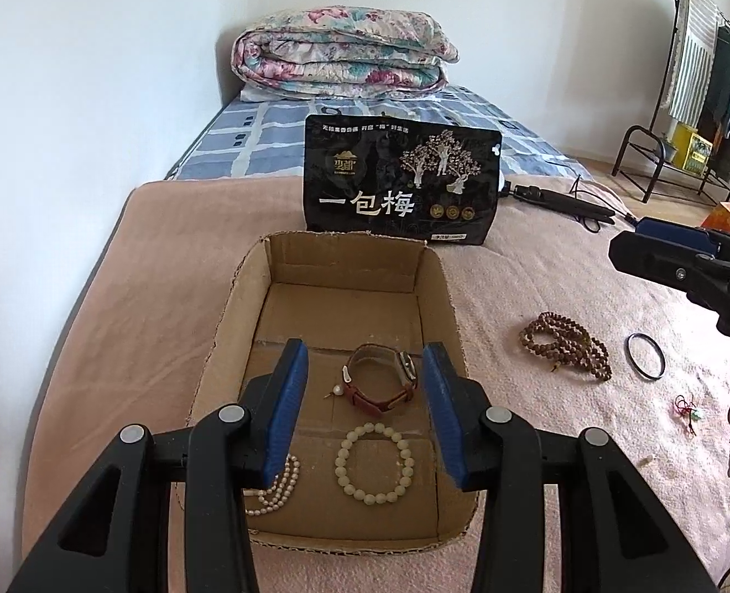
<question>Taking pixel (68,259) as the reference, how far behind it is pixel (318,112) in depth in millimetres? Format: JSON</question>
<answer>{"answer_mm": 549}</answer>
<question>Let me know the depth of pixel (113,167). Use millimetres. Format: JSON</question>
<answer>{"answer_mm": 374}</answer>
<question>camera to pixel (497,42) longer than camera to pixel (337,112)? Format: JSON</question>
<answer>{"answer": true}</answer>
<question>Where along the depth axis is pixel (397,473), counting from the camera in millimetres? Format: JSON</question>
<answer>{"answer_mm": 221}</answer>
